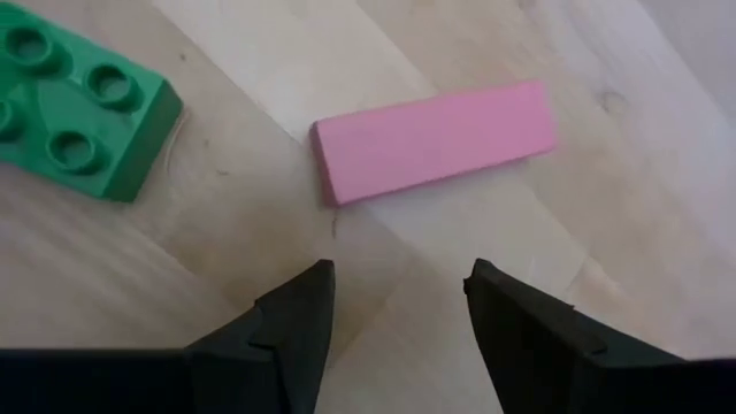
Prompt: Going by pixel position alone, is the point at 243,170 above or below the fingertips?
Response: above

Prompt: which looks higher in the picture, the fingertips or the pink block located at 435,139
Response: the pink block located at 435,139

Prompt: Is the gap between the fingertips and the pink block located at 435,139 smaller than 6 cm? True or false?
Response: true

